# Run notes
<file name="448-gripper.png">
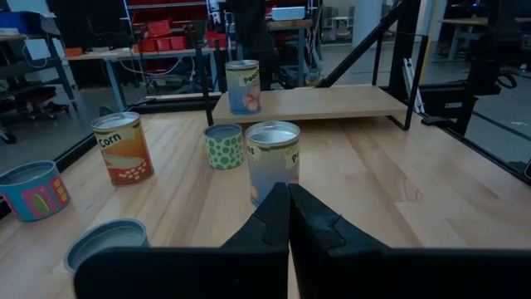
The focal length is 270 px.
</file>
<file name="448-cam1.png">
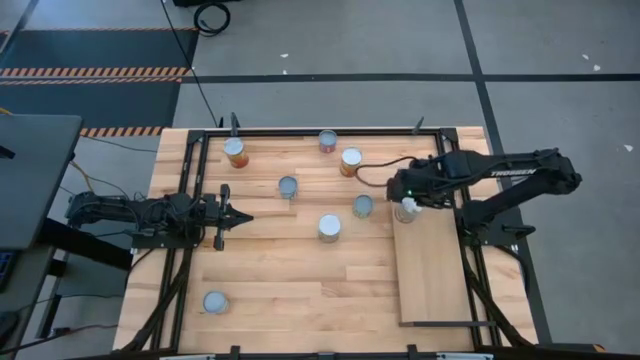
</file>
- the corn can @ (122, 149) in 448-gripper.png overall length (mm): 115
